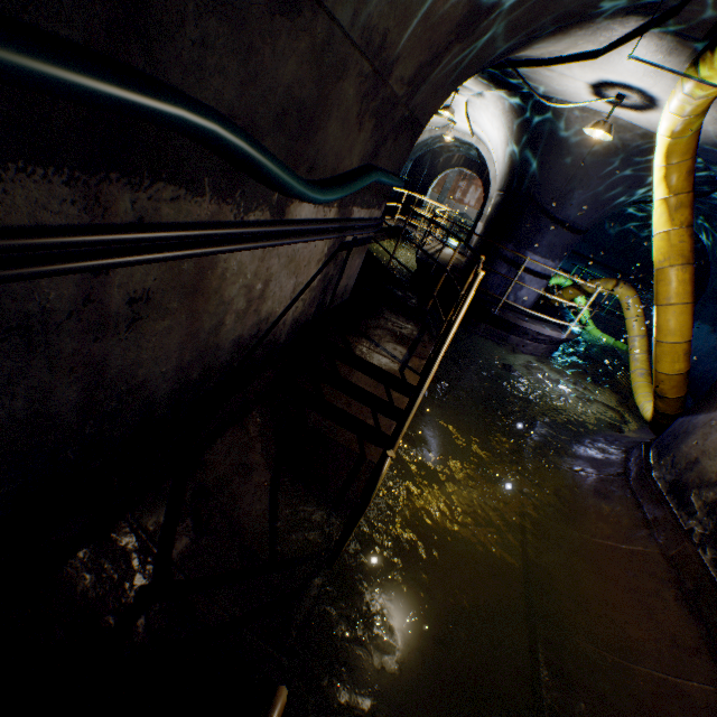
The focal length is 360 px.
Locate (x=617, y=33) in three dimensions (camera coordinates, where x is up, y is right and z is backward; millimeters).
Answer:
(3605, 2873, -3971)

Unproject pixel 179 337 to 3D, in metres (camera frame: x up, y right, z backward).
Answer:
(0.12, -1.06, -2.12)

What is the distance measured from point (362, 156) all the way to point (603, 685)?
15.0 ft

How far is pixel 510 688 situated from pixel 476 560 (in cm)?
93

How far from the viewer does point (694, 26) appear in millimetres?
3244

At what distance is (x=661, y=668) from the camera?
2793 millimetres

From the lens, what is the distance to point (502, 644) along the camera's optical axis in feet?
9.20

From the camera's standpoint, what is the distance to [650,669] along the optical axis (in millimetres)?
2787

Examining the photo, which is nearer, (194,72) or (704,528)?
(194,72)

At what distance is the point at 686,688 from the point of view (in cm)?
267

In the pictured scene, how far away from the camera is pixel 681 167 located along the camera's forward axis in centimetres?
460

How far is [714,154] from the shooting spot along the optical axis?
572 centimetres

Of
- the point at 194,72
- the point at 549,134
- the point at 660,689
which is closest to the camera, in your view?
the point at 194,72

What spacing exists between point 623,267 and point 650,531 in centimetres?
1488

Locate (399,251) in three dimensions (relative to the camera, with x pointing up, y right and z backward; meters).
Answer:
(4.55, 1.74, -15.26)

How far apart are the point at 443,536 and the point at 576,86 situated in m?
6.67

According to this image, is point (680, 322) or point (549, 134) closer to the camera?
point (680, 322)

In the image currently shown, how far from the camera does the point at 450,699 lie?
2.37 m

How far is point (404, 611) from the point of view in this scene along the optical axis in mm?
2746

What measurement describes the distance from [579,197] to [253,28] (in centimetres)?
850

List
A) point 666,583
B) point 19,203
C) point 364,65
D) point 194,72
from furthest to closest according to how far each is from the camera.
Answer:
point 666,583 → point 364,65 → point 194,72 → point 19,203

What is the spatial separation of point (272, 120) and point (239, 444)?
7.59ft

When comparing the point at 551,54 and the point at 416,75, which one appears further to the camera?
the point at 551,54
